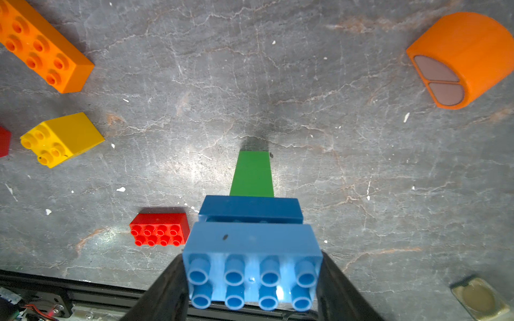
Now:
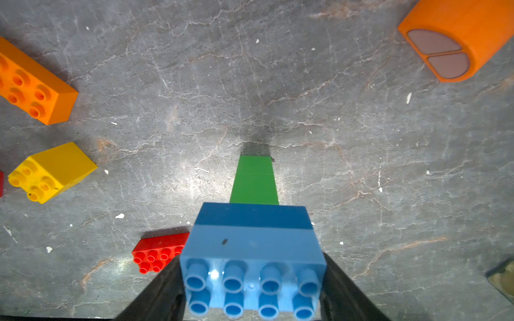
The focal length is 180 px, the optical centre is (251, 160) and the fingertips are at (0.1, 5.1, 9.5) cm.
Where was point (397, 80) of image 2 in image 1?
[398, 99]
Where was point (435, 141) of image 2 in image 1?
[424, 160]
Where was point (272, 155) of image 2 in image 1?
[272, 152]
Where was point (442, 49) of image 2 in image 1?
[442, 77]
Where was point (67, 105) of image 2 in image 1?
[82, 76]
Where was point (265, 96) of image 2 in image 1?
[274, 96]
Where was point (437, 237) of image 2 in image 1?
[412, 247]
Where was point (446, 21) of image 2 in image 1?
[448, 53]
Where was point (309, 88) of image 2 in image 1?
[316, 94]
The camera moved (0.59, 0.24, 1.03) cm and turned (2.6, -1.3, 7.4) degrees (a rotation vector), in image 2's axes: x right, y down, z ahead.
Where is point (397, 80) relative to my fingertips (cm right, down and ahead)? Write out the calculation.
Same point in image 1: (398, 99)
Lens distortion: small
Without the rotation = (398, 99) rotated by (-2.6, 1.3, -7.4) degrees = (394, 88)
Shift in y = 88 - 80 = 8 px, too small to triangulate
Depth by eye ~ 15.7 cm
Right of the camera ~ 12.7 cm
Down from the camera ~ -6.5 cm
Offset = (right, down, depth) - fingertips = (12.7, -6.5, 15.7) - (0.1, 5.1, 9.5) = (12.6, -11.6, 6.2) cm
Between the fingers? no
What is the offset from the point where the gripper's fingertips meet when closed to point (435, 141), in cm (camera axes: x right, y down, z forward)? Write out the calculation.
Same point in image 1: (424, 160)
Lens distortion: small
Without the rotation = (424, 160) rotated by (-2.6, 1.3, -7.4) degrees = (431, 145)
Shift in x = 431 - 435 = -4 px, too small to triangulate
Depth by eye ~ 17.7 cm
Right of the camera ~ 18.2 cm
Down from the camera ~ -1.7 cm
Offset = (right, down, depth) - fingertips = (18.2, -1.7, 17.7) - (0.1, 5.1, 9.5) = (18.1, -6.8, 8.2) cm
Between the fingers? no
